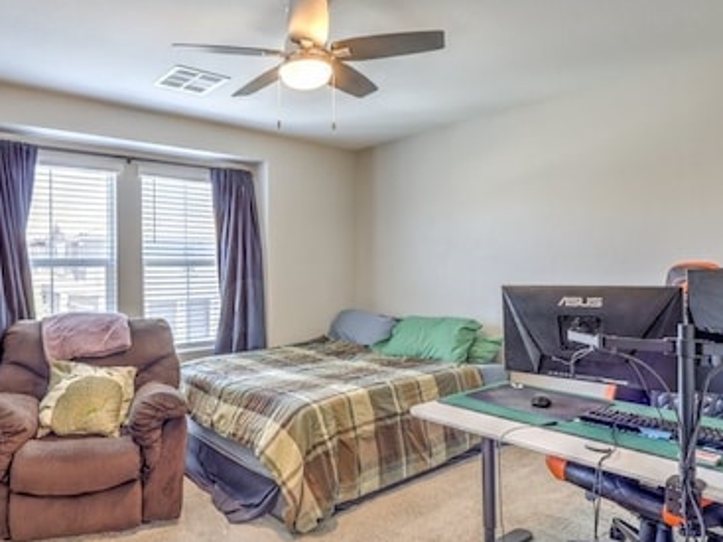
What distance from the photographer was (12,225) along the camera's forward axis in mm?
3032

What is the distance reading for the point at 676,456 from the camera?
5.91 ft

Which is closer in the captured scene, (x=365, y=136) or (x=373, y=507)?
(x=373, y=507)

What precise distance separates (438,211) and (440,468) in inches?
83.3

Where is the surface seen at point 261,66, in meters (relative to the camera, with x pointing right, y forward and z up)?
(-0.60, 2.98, 1.17)

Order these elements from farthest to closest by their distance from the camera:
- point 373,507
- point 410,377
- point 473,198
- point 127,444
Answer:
point 473,198 > point 410,377 > point 373,507 > point 127,444

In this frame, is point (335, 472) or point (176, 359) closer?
point (335, 472)

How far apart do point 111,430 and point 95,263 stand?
1.53 metres

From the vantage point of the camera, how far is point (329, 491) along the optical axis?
2601 millimetres

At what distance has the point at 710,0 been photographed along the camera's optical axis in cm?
264

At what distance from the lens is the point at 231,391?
2943 millimetres

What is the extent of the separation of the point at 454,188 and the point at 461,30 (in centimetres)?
184

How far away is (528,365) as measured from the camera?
188 cm

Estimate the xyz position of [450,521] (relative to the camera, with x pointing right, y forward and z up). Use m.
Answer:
(0.42, 2.71, -1.28)

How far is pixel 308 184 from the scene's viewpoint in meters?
4.76

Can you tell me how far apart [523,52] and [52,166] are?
3.03 metres

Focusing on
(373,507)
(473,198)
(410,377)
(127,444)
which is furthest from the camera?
(473,198)

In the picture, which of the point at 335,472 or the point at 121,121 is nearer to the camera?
the point at 335,472

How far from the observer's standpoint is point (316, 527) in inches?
99.5

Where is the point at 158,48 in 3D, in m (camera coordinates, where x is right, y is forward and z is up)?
(-1.08, 2.63, 1.16)

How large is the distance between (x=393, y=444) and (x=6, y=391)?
7.34 ft

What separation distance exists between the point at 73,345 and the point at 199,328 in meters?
1.36

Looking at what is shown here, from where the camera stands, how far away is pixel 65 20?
2.27 m
